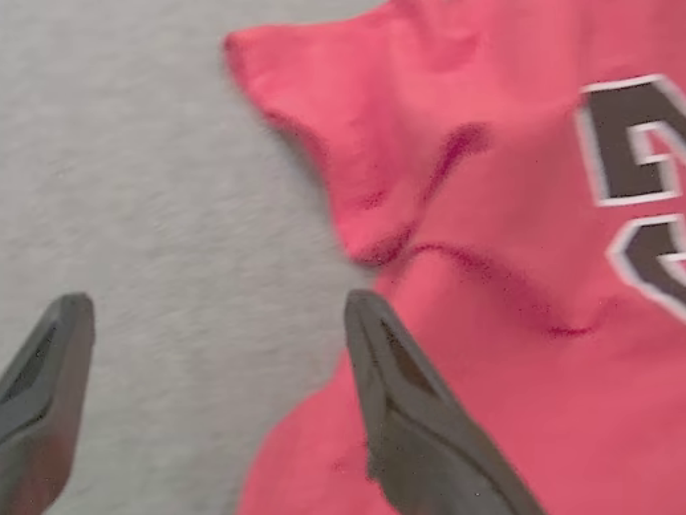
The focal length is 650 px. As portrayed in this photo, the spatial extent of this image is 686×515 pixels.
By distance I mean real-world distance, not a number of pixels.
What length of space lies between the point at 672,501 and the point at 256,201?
0.138 meters

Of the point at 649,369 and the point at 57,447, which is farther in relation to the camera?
the point at 649,369

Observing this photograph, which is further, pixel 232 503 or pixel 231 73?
pixel 231 73

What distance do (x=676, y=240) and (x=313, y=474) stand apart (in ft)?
0.503

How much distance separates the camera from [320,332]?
0.630 feet

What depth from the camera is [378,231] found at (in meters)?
0.207

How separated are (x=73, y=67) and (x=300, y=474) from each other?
0.549 ft

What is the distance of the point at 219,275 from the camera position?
0.192m

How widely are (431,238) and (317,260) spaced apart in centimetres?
3.7

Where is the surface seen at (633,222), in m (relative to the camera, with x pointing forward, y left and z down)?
(0.234, -0.093, -0.011)

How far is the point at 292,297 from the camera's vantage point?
0.195m

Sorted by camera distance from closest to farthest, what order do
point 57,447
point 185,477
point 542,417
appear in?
point 57,447 < point 185,477 < point 542,417

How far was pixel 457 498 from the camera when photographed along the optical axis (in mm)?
76

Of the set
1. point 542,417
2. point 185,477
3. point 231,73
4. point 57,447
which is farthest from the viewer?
point 231,73

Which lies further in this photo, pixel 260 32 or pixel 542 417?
pixel 260 32

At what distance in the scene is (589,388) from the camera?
20.1 cm

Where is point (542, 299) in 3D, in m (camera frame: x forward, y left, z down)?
(0.205, -0.057, 0.012)

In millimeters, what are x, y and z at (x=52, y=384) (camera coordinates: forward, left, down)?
(77, 36, 16)

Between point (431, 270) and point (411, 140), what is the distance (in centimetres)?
4.9

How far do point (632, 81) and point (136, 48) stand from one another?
18.0 cm

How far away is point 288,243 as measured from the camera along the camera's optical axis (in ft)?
0.676

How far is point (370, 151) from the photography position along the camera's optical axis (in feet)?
0.721

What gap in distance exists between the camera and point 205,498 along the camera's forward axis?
0.158m
